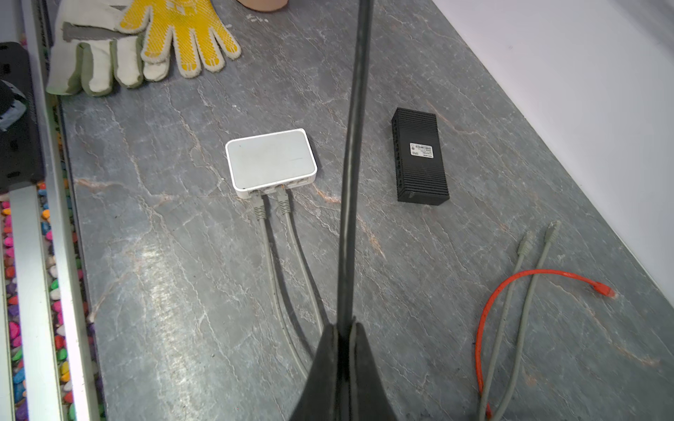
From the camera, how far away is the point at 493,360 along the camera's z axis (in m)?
0.275

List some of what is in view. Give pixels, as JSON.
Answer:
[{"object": "cable", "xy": [355, 146]}]

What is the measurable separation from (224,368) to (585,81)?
2.148ft

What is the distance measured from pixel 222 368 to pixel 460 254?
0.310 m

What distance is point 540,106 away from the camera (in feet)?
1.522

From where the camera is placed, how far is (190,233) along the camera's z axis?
271 millimetres

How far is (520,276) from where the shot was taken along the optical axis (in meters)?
0.319

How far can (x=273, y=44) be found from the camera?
40.5cm

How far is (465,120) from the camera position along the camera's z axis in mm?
431

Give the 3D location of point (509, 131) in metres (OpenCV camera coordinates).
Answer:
(0.317, -0.126, 0.446)

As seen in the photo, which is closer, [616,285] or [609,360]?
[609,360]

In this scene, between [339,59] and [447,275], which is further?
[339,59]

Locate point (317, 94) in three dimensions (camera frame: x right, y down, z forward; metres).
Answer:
(-0.037, -0.164, 0.384)

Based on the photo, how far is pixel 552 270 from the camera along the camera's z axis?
32.8cm

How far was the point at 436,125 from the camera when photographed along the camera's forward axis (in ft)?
1.227

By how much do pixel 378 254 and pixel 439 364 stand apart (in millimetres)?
133

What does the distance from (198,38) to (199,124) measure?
14.9 centimetres

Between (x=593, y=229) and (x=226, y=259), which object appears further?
(x=593, y=229)
